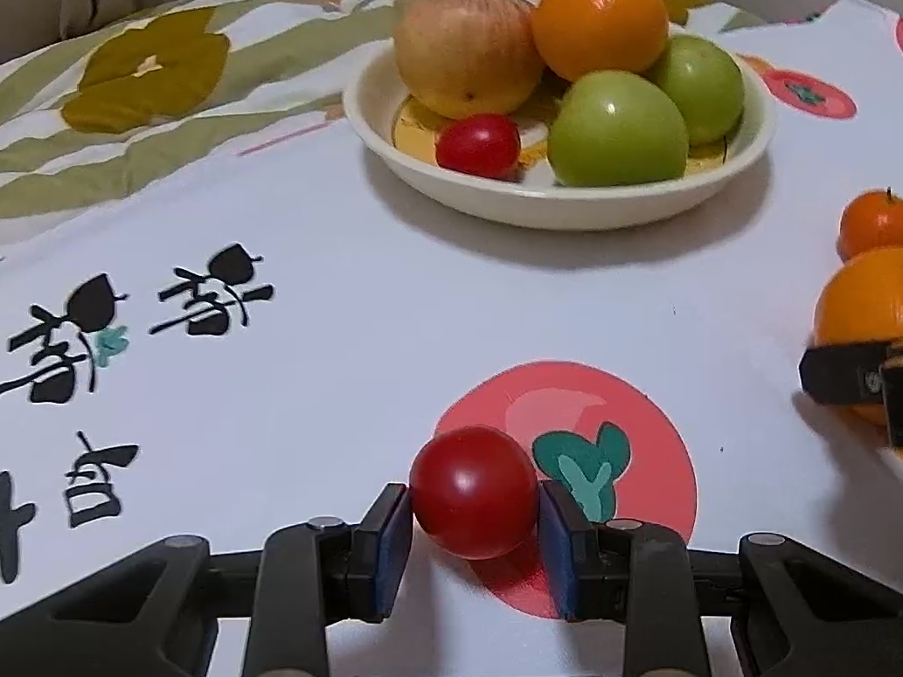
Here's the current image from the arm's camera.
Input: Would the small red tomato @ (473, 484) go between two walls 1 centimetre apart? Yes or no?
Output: no
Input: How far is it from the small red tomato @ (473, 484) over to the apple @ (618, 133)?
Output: roughly 14.9 centimetres
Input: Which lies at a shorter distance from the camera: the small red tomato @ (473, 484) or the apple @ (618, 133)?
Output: The small red tomato is in front.
